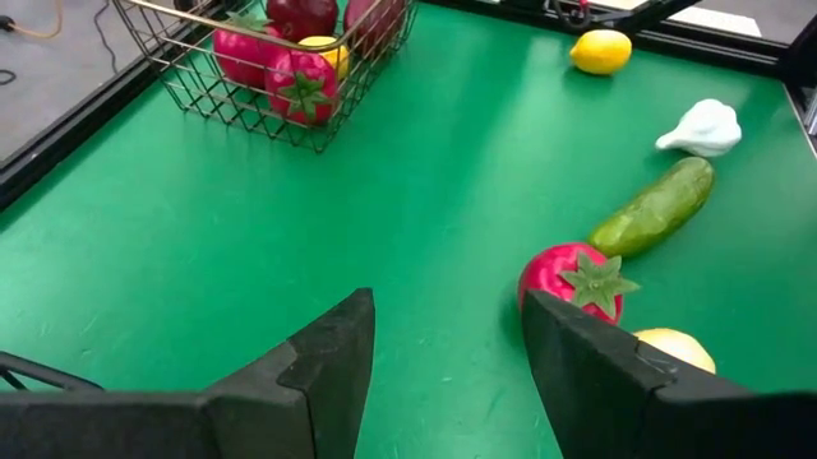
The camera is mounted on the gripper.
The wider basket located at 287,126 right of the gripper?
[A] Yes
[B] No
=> B
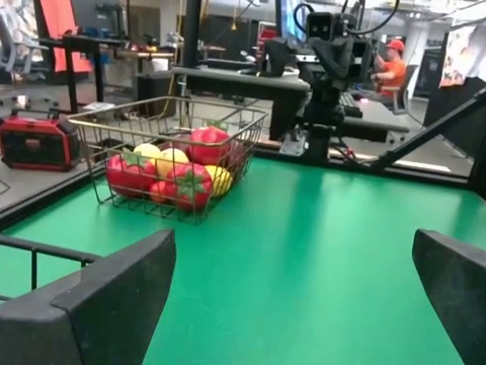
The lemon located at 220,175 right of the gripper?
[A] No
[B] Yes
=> A
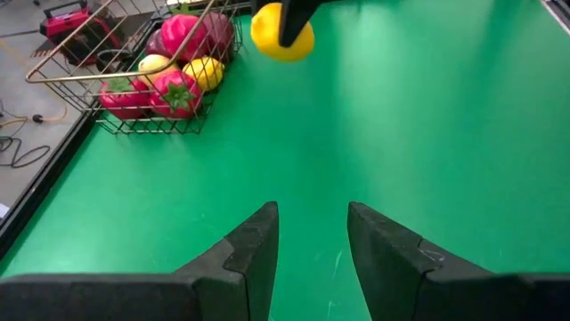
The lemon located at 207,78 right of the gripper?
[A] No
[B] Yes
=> A
